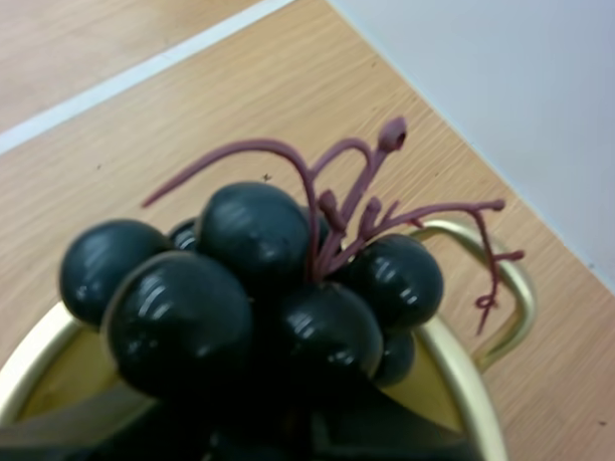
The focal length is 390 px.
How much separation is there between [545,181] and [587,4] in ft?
0.298

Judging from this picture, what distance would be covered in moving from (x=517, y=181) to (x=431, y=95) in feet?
0.246

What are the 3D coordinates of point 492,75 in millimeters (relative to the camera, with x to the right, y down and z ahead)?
(98, -82, 205)

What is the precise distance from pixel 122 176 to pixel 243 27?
13.0cm

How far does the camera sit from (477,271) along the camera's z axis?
0.216 meters

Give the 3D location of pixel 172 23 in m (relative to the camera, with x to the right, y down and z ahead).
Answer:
(-0.090, -0.138, 0.259)

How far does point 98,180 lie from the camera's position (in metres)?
0.218

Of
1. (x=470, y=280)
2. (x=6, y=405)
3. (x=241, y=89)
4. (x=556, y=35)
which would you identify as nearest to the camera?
(x=6, y=405)

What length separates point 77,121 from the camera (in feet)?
0.753

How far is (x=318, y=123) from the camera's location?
242 millimetres

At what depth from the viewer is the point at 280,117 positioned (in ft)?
0.791

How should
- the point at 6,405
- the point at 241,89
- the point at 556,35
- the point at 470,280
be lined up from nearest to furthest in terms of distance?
1. the point at 6,405
2. the point at 556,35
3. the point at 470,280
4. the point at 241,89

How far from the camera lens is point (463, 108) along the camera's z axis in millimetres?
234

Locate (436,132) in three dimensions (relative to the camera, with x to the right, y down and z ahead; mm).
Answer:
(82, -62, 246)

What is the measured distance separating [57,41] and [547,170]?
0.304m

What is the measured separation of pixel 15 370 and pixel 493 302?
211 mm

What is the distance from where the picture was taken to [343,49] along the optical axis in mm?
263

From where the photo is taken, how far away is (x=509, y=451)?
0.186 m

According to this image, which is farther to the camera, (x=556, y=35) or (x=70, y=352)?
(x=556, y=35)

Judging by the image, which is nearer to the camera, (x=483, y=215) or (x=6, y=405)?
(x=6, y=405)

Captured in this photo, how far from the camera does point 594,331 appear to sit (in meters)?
0.209

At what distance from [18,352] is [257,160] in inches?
5.85

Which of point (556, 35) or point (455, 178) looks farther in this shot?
point (455, 178)
